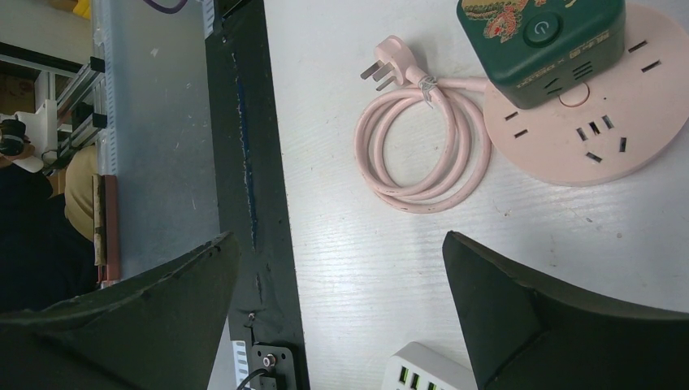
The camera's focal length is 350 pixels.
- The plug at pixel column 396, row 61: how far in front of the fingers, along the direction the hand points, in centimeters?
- About 16.5cm.
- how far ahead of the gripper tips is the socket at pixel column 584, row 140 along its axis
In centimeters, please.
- Roughly 6.4cm.
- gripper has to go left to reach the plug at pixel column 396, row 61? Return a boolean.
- False
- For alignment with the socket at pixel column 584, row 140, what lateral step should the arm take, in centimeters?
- About 13.2cm to the right.
